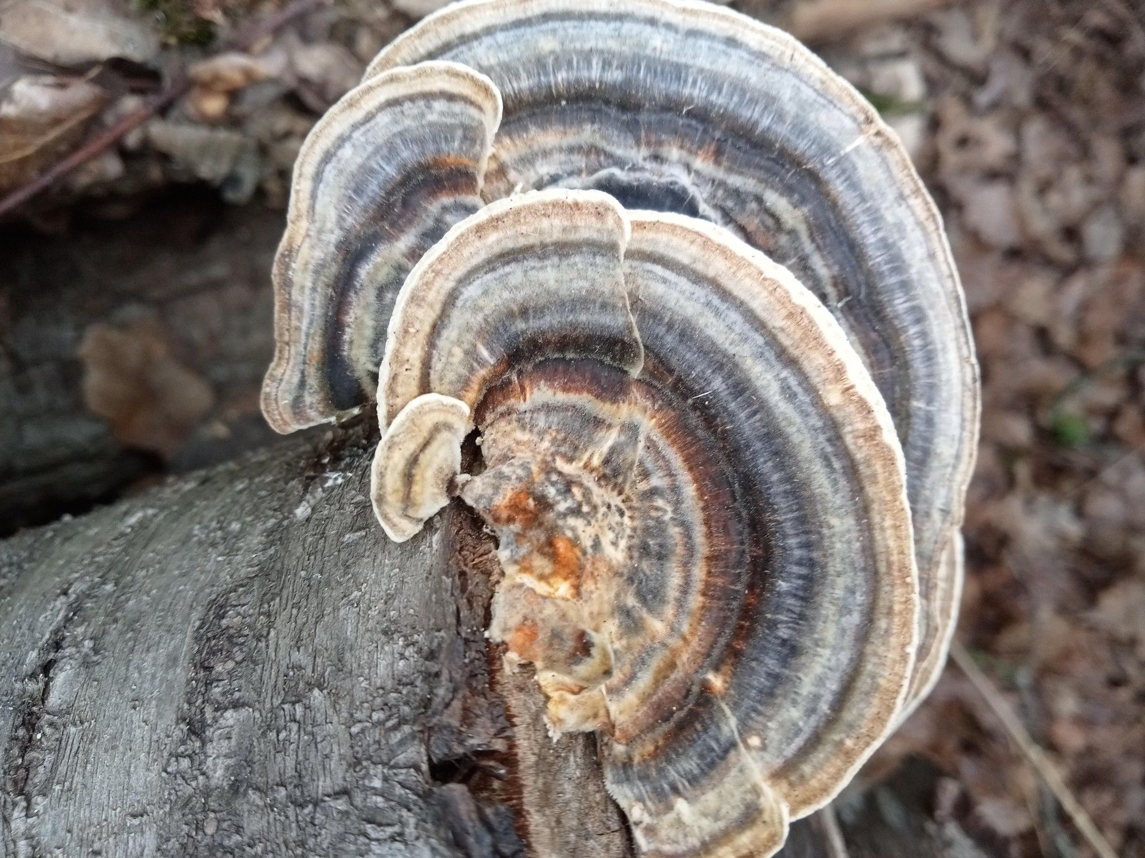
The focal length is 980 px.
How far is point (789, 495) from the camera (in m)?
0.09
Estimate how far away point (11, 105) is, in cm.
11.9
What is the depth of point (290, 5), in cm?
13.0
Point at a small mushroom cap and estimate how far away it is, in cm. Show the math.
Position in the image: (368, 226)
Endpoints: (276, 429), (444, 62)
Apparent span = sqrt((444 - 276)^2 + (429 - 62)^2) = 404 px
Physical span: about 3.9 cm
Distance from the camera = focal length * physical span / apparent span = 980 * 3.9 / 404 = 9.5 cm
